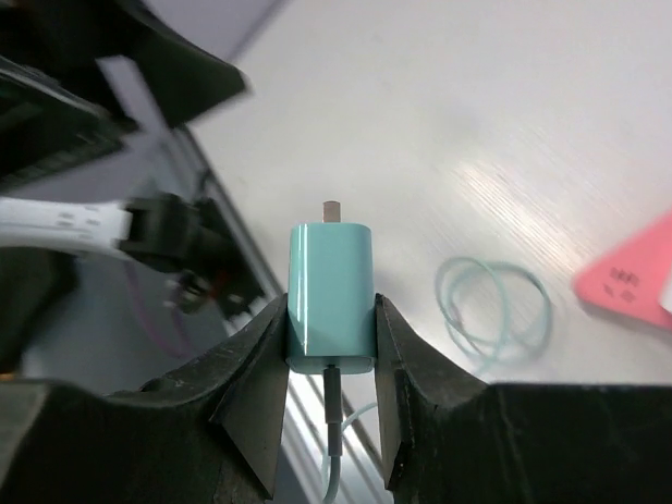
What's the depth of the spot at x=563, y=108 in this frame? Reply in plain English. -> Around 42.5 cm.
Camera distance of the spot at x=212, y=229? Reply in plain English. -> Estimated at 64.7 cm.
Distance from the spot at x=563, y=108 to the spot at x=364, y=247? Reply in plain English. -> I'd say 38.7 cm.
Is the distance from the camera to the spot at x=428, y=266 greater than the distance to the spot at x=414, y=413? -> yes
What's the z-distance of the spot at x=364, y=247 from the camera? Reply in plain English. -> 14.4 cm.
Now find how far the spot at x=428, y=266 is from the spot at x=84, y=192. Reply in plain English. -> Roughly 64.9 cm in a straight line.
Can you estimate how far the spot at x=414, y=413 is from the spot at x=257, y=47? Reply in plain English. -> About 79.1 cm.
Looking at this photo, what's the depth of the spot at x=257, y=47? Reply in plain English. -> Roughly 72.4 cm.
